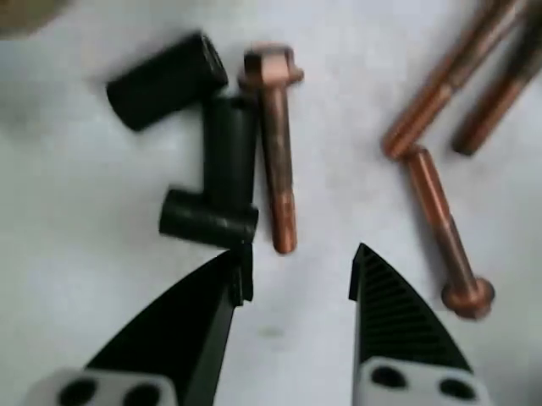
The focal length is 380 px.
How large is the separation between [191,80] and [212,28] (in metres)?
0.02

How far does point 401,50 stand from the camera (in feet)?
0.43

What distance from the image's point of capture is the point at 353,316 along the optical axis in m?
0.18

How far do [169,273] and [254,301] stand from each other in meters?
0.04

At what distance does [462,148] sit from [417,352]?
0.09m

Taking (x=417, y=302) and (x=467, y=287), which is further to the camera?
(x=467, y=287)

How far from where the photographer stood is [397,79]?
13.4cm

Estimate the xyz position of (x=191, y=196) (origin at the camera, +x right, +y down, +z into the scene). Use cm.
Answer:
(-2.9, -0.2, 13.9)

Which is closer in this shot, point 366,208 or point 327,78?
point 327,78

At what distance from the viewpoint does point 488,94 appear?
135mm

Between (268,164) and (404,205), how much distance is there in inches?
2.32

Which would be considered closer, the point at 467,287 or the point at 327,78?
the point at 327,78

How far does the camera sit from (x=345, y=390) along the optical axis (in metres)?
0.20

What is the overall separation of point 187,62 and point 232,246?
67 mm

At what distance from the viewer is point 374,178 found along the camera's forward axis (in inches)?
5.90

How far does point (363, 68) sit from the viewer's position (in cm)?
13.2

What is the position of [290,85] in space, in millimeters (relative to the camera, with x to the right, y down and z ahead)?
(7, -40, 130)

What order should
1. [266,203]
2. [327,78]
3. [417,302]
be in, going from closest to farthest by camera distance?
[417,302] → [327,78] → [266,203]

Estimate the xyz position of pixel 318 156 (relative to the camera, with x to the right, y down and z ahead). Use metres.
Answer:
(0.018, -0.018, 0.146)

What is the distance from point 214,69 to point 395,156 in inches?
2.83

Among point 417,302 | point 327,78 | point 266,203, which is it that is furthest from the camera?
point 266,203

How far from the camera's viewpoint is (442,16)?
12.5cm

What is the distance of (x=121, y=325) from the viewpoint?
0.18 metres
